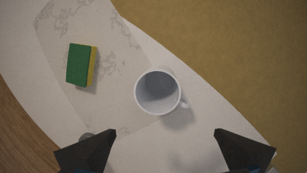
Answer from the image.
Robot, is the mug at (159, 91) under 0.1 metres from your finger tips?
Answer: nope
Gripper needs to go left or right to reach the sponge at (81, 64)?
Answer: left
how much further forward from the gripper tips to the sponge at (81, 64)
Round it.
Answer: ~18 centimetres
